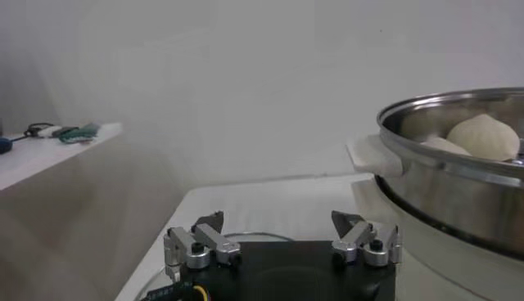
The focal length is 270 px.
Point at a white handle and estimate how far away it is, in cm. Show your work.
Location: (373, 159)
Edges: (353, 165), (393, 152)
Apparent size = sqrt((393 - 353)^2 + (165 - 152)^2) = 42 px
Physical size ≈ 4.3 cm
Distance from the camera = focal length * physical size / apparent size = 270 * 4.3 / 42 = 27.6 cm
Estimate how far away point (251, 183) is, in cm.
69.7
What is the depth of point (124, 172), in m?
0.723
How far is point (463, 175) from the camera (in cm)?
20.6
